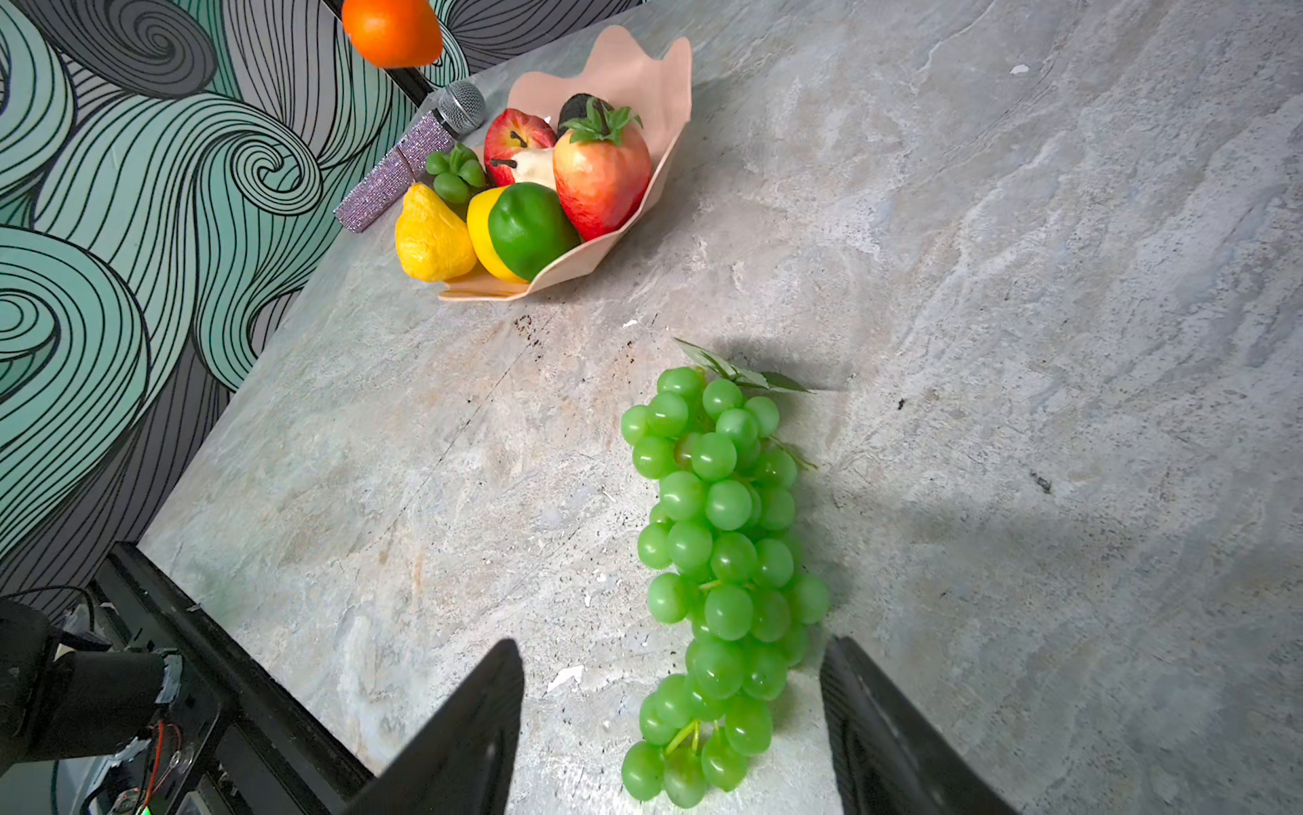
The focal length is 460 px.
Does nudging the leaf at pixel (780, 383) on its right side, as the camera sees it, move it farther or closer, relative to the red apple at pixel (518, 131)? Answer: closer
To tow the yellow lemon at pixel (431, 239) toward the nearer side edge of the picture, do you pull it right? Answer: no
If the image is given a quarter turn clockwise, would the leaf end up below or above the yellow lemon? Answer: below
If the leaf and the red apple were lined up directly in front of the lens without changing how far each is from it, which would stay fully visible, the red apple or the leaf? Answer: the leaf
